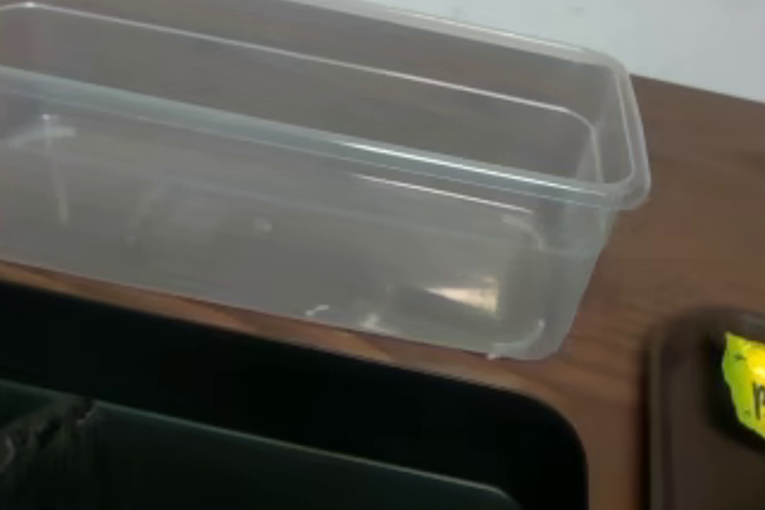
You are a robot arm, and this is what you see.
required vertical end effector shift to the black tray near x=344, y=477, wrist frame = Down: 141mm.
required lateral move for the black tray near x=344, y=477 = Left.
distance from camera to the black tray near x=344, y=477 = 268mm.
